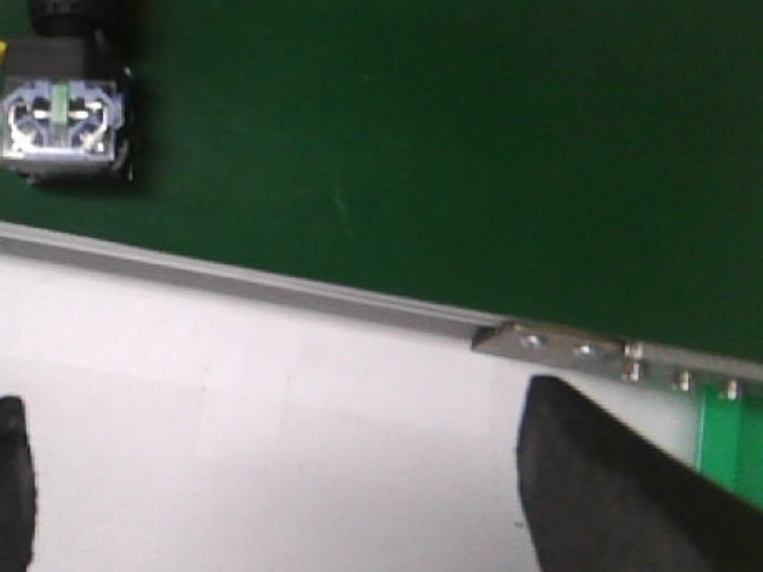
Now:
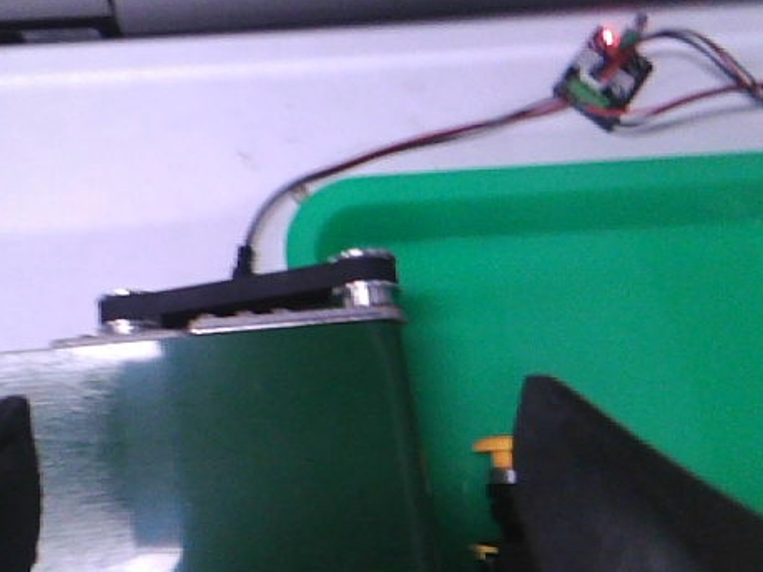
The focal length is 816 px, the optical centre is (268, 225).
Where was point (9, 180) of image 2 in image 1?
out of view
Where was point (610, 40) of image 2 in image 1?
out of view
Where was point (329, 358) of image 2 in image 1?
out of view
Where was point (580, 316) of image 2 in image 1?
out of view
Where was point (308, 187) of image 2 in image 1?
out of view
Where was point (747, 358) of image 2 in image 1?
out of view
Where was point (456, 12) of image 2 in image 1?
out of view
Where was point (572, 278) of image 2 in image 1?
out of view
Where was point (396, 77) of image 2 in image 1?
out of view
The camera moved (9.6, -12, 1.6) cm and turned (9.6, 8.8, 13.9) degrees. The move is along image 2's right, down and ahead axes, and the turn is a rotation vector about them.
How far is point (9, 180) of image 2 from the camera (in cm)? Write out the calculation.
In image 1: out of view, so can't triangulate
Depth ≈ 38.2 cm
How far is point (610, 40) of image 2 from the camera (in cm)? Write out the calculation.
In image 1: out of view, so can't triangulate
Depth ≈ 41.7 cm
